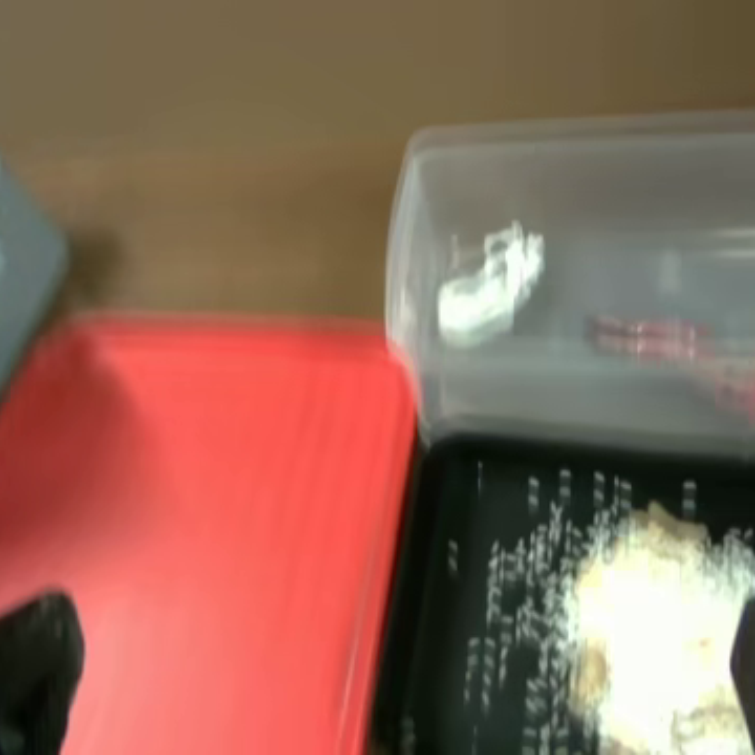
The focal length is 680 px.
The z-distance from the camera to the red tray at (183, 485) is 44.1 cm.
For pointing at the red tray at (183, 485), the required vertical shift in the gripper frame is down.
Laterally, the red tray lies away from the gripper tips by 14.7 cm left.
